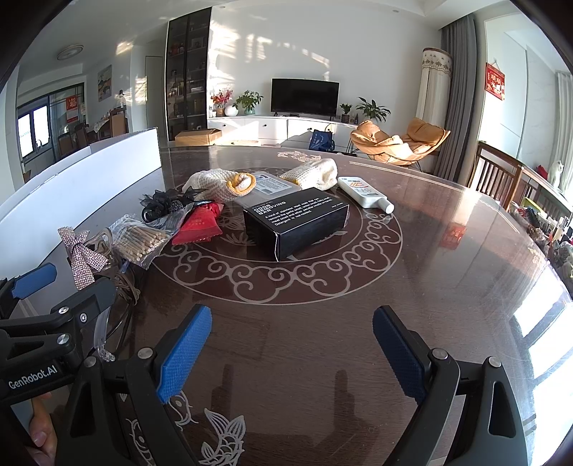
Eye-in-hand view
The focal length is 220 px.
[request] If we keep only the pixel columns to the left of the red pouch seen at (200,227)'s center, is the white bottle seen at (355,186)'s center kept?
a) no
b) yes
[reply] a) no
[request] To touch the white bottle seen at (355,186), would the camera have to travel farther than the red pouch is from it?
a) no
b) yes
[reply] b) yes
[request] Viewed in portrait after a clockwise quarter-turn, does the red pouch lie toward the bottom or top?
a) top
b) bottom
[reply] a) top
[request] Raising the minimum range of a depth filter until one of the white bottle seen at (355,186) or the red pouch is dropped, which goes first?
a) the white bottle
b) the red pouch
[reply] b) the red pouch
